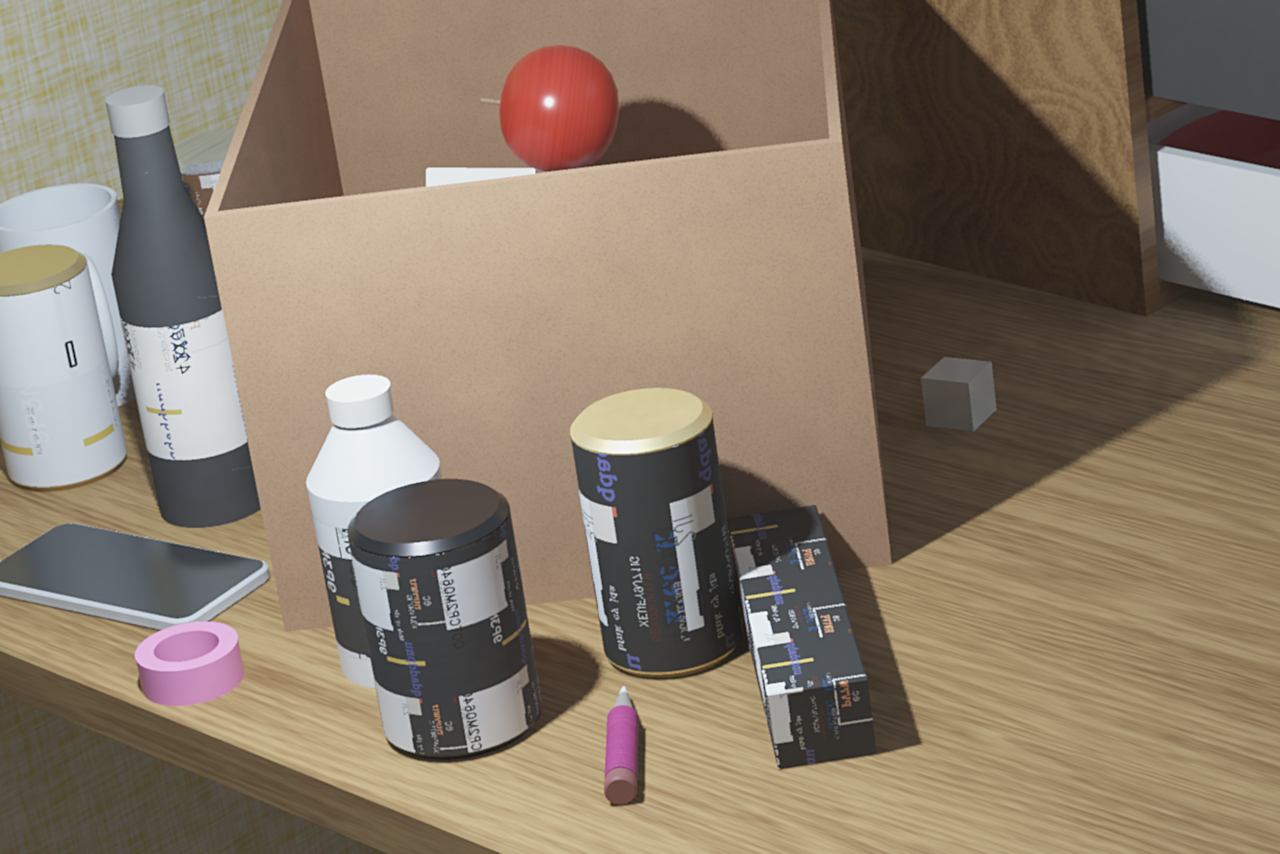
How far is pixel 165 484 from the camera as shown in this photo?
192.6 centimetres

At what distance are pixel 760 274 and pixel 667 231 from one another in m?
0.049

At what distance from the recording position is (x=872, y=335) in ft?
6.704

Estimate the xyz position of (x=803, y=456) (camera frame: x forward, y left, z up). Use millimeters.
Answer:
(1758, -79, -14)

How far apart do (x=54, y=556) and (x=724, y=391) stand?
387 millimetres

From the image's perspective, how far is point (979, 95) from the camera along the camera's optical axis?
2.047 m

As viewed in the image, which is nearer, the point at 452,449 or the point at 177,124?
the point at 452,449

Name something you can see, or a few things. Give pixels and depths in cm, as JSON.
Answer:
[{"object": "box", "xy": [800, 638], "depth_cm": 163.9}]

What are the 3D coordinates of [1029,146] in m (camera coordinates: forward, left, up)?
(2.033, -0.216, 0.156)

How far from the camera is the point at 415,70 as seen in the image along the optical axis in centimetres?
209.7

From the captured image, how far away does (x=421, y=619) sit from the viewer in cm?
162.7

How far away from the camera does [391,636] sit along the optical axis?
163.8 centimetres

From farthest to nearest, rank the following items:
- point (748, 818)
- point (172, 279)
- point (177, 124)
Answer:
point (177, 124)
point (172, 279)
point (748, 818)

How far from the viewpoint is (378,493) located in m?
1.692

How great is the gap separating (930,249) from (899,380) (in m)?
0.165

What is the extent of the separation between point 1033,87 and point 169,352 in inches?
19.64

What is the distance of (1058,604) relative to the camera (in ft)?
5.641

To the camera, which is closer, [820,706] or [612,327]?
[820,706]
